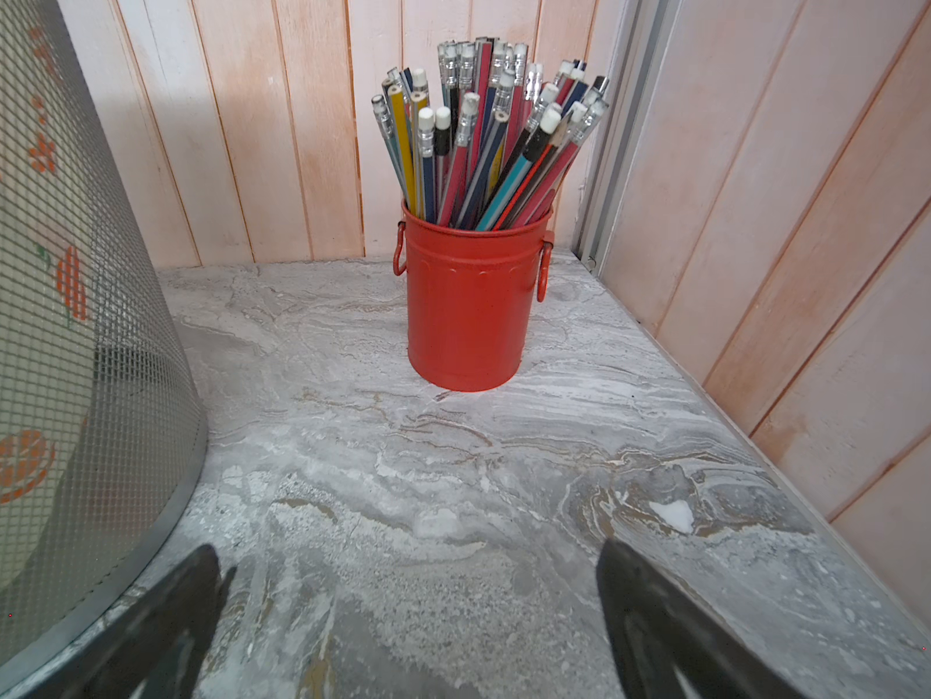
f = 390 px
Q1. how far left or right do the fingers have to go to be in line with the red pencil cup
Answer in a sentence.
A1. Taken left-right from the claw, the red pencil cup is located 0.032 meters to the right.

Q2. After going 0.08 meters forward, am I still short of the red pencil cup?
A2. Yep

